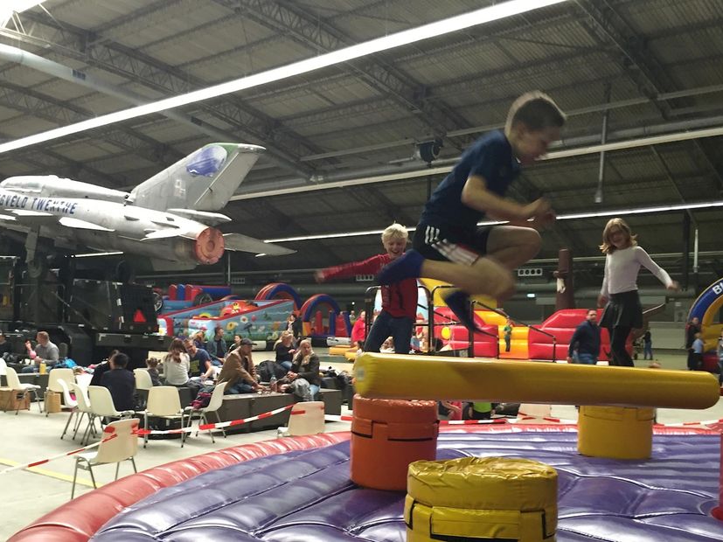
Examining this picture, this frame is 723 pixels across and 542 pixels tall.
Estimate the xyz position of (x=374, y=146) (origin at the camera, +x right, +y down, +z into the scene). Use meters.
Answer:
(0.31, -3.02, 17.37)

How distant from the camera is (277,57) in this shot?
1432 cm

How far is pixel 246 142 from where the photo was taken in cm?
1834

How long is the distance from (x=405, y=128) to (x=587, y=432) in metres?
13.5

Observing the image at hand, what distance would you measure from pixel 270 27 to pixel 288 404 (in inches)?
280

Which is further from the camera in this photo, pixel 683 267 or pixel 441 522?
pixel 683 267

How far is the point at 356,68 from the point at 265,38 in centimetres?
190

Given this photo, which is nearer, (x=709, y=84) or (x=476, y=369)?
(x=476, y=369)

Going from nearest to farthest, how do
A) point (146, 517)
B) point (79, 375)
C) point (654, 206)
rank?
point (146, 517)
point (79, 375)
point (654, 206)

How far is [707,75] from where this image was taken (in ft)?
45.1

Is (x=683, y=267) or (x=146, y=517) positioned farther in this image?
(x=683, y=267)

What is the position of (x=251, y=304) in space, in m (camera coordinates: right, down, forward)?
(-3.40, 1.04, 21.85)

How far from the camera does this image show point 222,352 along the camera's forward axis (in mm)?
16911

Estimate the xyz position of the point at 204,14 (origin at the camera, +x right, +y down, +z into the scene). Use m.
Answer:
(-2.94, -4.79, 13.16)

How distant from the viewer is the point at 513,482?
2225 mm

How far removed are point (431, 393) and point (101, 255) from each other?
32478 millimetres

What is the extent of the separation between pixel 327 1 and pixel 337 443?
9.55m

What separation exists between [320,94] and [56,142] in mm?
9513

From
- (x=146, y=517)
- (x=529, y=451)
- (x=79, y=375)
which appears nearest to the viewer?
(x=146, y=517)

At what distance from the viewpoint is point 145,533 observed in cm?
297

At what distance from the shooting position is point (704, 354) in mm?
15119

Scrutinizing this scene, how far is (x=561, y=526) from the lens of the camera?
10.1 ft

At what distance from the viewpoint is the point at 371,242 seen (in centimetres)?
2523
